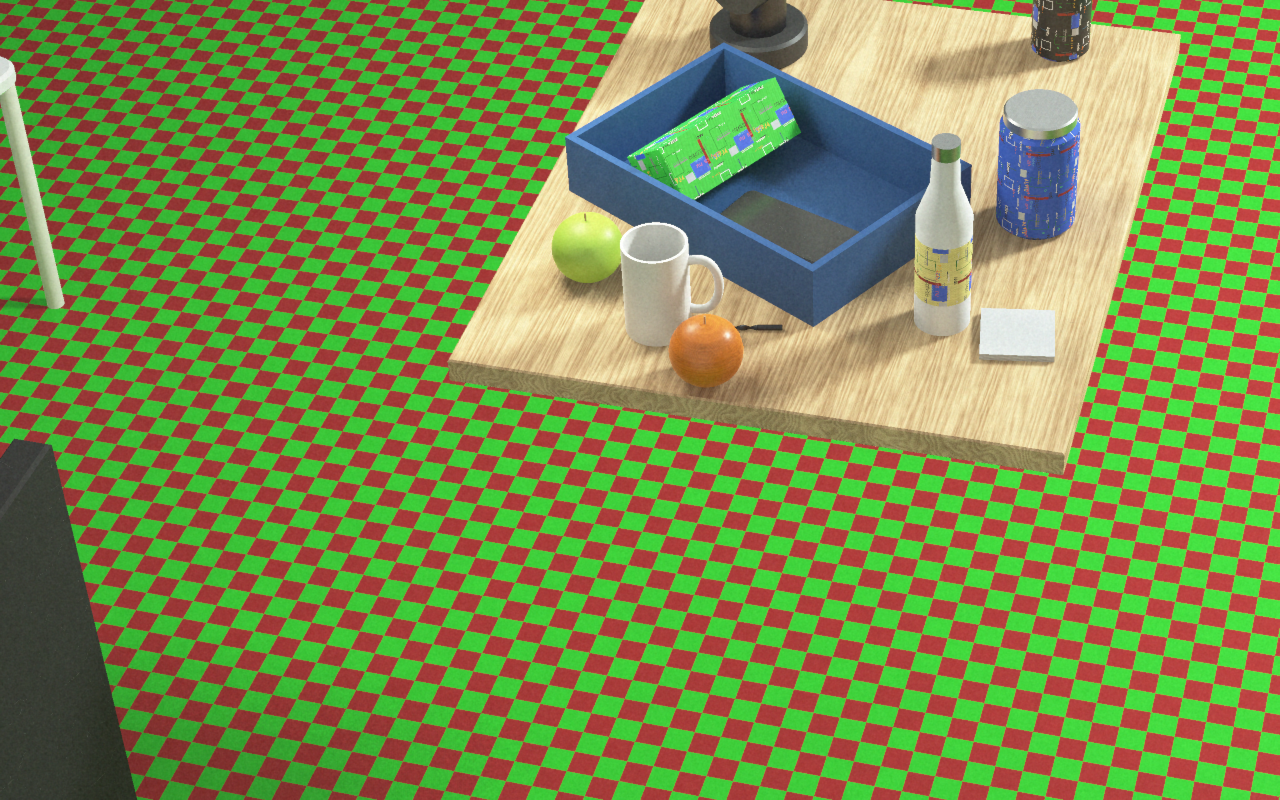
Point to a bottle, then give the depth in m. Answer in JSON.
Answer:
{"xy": [943, 245], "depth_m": 2.928}

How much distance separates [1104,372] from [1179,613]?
53.8 centimetres

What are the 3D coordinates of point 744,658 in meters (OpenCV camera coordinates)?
(0.146, 0.361, 3.932)

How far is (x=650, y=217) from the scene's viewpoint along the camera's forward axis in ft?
10.334

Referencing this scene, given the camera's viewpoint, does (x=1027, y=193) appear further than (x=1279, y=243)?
No

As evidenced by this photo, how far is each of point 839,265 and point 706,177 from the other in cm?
23.0

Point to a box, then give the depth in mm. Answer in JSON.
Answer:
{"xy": [719, 140], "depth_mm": 3176}

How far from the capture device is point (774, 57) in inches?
133.76

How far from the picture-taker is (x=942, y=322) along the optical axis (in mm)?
2993

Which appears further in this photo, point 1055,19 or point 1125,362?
point 1125,362

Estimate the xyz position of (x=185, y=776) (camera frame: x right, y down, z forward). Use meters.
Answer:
(-0.615, 0.509, 3.812)

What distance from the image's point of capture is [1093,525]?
410.7 centimetres

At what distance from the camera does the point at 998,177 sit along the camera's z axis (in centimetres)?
311.4

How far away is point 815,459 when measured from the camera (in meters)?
4.248

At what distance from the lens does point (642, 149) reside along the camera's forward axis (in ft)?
10.438

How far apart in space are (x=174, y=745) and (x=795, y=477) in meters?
1.008

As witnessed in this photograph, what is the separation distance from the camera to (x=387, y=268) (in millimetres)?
4669

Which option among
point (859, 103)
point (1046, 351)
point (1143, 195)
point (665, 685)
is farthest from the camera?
point (1143, 195)

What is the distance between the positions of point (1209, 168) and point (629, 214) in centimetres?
188.0
